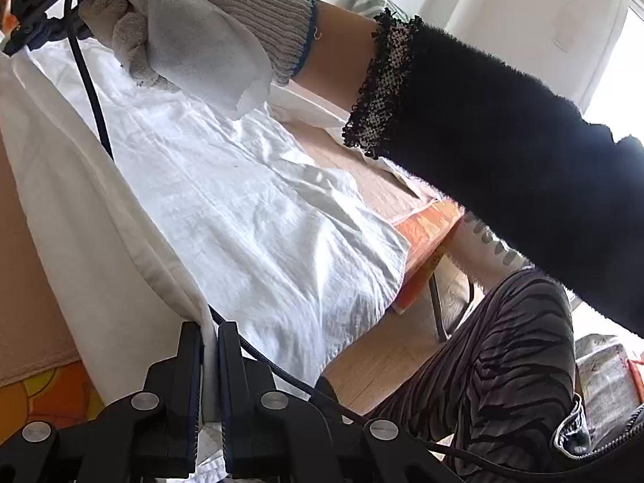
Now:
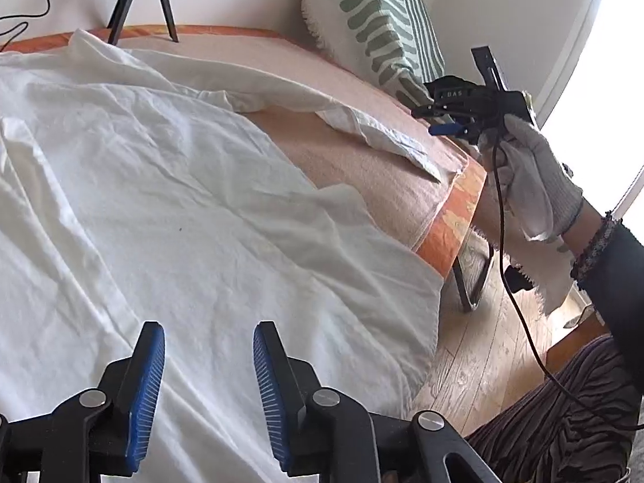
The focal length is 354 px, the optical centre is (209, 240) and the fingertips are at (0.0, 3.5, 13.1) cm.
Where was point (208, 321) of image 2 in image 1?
[251, 211]
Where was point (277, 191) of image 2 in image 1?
[297, 162]
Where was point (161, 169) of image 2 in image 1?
[223, 135]
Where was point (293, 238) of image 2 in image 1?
[306, 188]
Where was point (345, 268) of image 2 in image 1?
[339, 211]
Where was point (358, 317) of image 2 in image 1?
[346, 239]
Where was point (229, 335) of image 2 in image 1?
[265, 221]
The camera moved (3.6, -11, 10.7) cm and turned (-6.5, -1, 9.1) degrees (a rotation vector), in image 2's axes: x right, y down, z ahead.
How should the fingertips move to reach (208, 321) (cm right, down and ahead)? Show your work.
Same point in image 1: (251, 211)
Lens distortion: small
Without the rotation = (251, 211) rotated by (6.5, 1, -9.1) degrees = (250, 163)
Parallax in y = 163 - 321 = -158 px
Pixels from centre = 163 - 240 = -77 px
Depth = (focal length * move down - pixels from centre * move ahead) / parallax = (354 * (-11) - (-77) * 10.7) / (-158) = (-3894 - (-823.9)) / (-158) = -3070.1 / (-158) = 19.4 cm
Right of the camera = (x - centre x) * depth / focal length = (208 - 209) * 19.4 / 354 = -0.1 cm
Down from the camera = (y - centre y) * depth / focal length = (321 - 240) * 19.4 / 354 = 4.4 cm
From the fingertips = (right, down, depth) - fingertips = (-0.1, 4.4, 19.4) - (0.0, 3.5, 13.1) = (-0.1, 0.9, 6.3) cm
Would the fingertips close on that exact spot? no
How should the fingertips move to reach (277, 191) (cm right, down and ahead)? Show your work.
Same point in image 1: (297, 162)
Lens distortion: small
Without the rotation = (297, 162) rotated by (6.5, 1, -9.1) degrees = (289, 104)
Parallax in y = 104 - 191 = -87 px
Pixels from centre = 104 - 240 = -136 px
Depth = (focal length * move down - pixels from centre * move ahead) / parallax = (354 * (-11) - (-136) * 10.7) / (-87) = (-3894 - (-1455.2)) / (-87) = -2438.8 / (-87) = 28.0 cm
Right of the camera = (x - centre x) * depth / focal length = (277 - 209) * 28.0 / 354 = 5.4 cm
Down from the camera = (y - centre y) * depth / focal length = (191 - 240) * 28.0 / 354 = -3.9 cm
From the fingertips = (right, down, depth) - fingertips = (5.4, -3.9, 28.0) - (0.0, 3.5, 13.1) = (5.4, -7.4, 14.9) cm
Would the fingertips close on that exact spot? no
